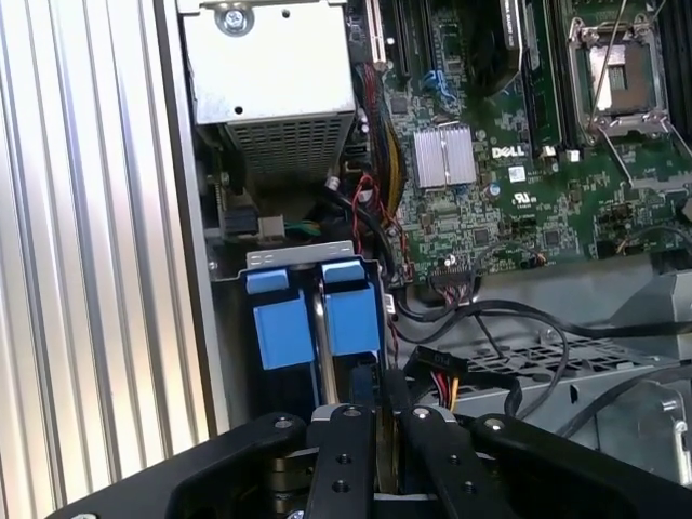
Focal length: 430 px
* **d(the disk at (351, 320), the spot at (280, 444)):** 0.084 m
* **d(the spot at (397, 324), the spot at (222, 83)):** 0.221 m
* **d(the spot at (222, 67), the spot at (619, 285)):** 0.349 m
